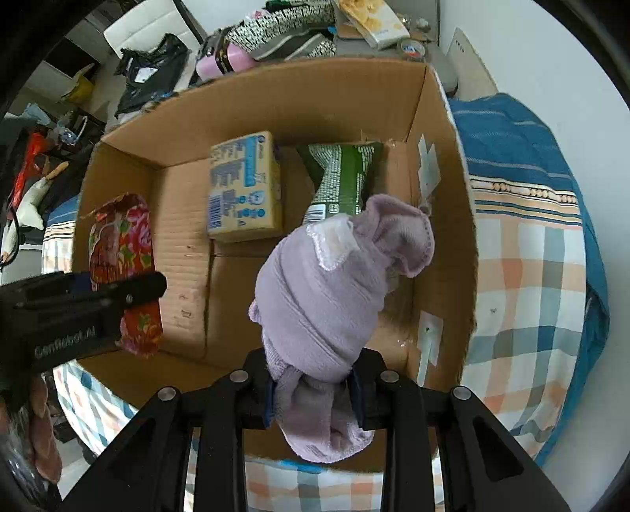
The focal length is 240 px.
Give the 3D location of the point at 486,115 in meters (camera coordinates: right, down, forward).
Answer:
(0.189, -0.165, 0.176)

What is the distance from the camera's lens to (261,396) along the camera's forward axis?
73 millimetres

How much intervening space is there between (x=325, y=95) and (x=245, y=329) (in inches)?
8.48

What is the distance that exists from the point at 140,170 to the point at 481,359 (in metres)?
0.435

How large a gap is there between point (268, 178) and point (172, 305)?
0.572 feet

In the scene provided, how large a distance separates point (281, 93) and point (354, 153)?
7.7 cm

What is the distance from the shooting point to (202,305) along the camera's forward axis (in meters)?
0.229

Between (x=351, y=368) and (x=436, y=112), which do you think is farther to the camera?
(x=436, y=112)

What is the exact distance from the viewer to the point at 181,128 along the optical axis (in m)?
0.186

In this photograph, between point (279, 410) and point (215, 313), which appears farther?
point (215, 313)

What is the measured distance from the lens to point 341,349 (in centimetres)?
7.9

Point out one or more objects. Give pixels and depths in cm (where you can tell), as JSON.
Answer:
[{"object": "rolled lilac cloth", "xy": [326, 284], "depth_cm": 7.8}, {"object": "white wall", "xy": [551, 59]}, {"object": "green packet", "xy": [342, 177], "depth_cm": 16.1}]

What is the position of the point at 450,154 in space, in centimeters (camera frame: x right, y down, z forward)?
(7.6, -6.2, 10.9)

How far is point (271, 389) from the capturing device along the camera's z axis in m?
0.078

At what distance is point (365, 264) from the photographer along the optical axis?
3.11 inches

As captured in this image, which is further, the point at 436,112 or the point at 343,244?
the point at 436,112

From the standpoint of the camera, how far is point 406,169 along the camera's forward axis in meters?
0.199

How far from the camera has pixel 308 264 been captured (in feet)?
0.262
